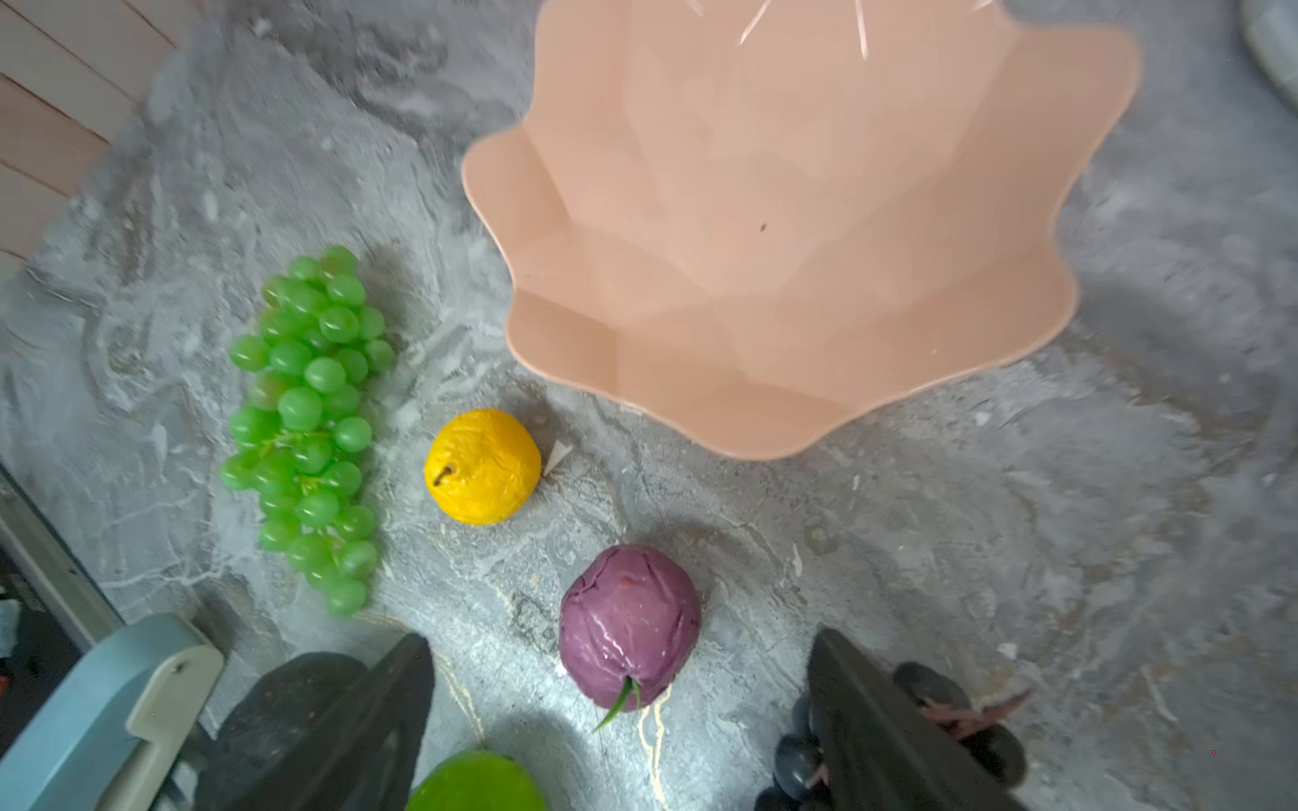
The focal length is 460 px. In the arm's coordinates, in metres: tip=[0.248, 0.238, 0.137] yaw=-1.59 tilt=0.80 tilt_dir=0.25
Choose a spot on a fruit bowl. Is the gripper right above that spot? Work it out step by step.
Fruit bowl: pixel (768, 195)
Where the gripper would land: (669, 607)
Gap right in the image ≈ 0.054 m
Gap up in the image ≈ 0.188 m
Image right, in the arm's axes = (cos(yaw), sin(yaw)) = (cos(-1.59), sin(-1.59)) = (-0.019, -1.000)
Image up, in the arm's axes = (-sin(yaw), cos(yaw)) = (1.000, -0.019)
Move = gap right · image right + gap up · image up = 0.054 · (-0.019, -1.000) + 0.188 · (1.000, -0.019) = (0.187, -0.058) m
Goal = tip + move = (0.248, 0.238) + (0.187, -0.058) = (0.435, 0.180) m
Length of the move = √(0.187² + (-0.058)²) = 0.196 m
Lined up (within 0.02 m)? 0.196 ≥ 0.02, so no
